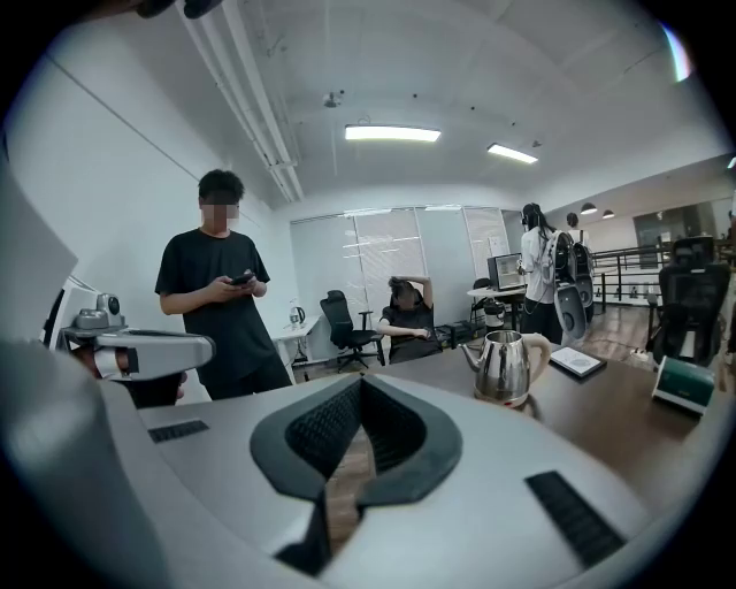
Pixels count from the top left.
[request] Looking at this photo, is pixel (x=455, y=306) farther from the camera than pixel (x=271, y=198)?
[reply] yes
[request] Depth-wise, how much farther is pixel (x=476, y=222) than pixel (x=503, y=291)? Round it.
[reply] 1.1m
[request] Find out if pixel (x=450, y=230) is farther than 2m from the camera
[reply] yes
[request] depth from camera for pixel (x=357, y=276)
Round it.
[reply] 2.9m
